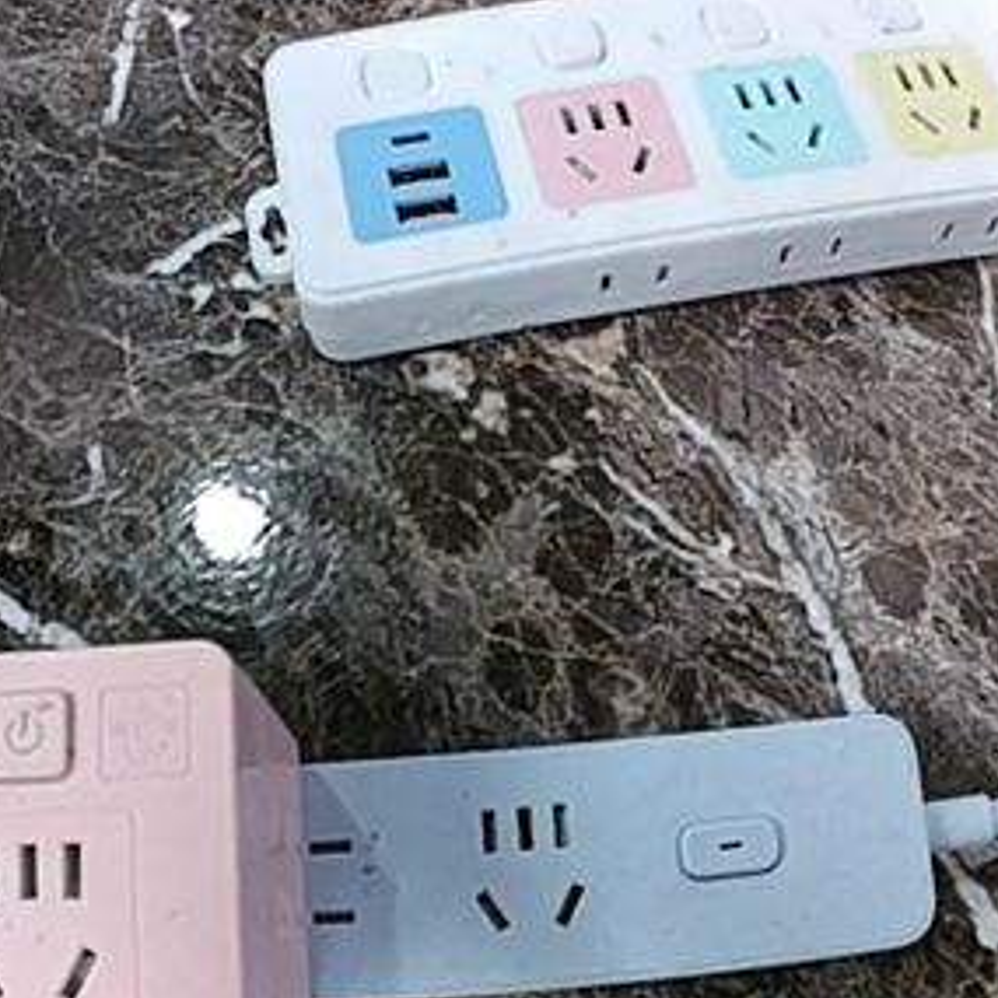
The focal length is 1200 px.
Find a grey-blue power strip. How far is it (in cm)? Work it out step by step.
Position in the image: (761, 845)
Edges: (607, 743), (628, 980)
Size in pixels = √((628 - 607)² + (980 - 743)²) = 238 px
Actual size ≈ 4.3 cm
Distance from the camera = focal length × actual size / size in pixels = 1200 × 4.3 / 238 = 21.7 cm
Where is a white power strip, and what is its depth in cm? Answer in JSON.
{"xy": [607, 152], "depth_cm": 25.2}
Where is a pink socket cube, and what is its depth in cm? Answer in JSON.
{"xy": [78, 852], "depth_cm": 15.5}
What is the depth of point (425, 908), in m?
0.205
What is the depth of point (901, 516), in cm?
24.9
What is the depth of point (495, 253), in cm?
24.6
